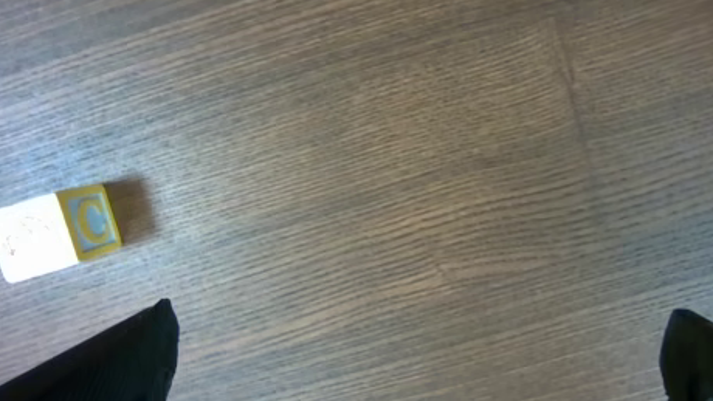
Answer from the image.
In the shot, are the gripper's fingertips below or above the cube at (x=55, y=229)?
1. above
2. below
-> 2
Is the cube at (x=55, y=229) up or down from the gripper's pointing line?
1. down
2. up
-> 1
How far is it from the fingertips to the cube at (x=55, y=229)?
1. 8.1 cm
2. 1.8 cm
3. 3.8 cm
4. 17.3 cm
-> 4
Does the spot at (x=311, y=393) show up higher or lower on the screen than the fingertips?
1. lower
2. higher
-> 1
